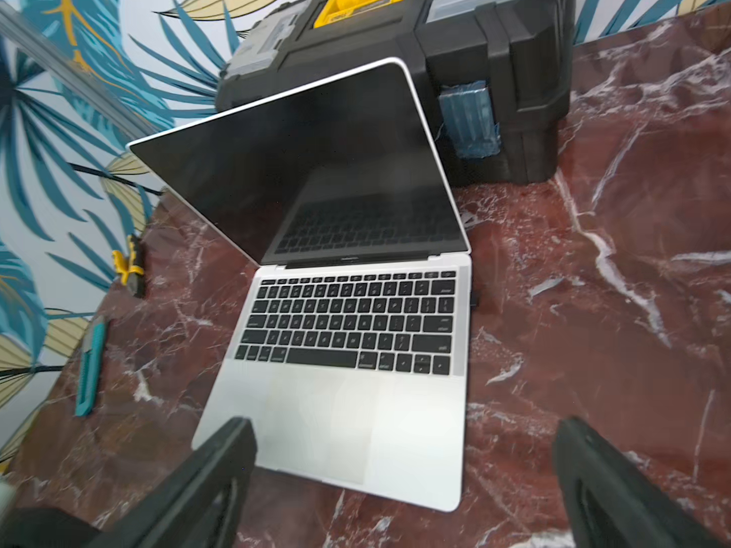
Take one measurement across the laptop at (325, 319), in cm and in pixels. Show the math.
Actual size ≈ 31.2 cm
Opposite edges: (278, 94), (361, 490)
Size in the image = √((361 − 278)² + (490 − 94)²) = 405 px
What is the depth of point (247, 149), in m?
0.306
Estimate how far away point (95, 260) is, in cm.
66.8
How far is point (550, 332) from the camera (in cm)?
30.4
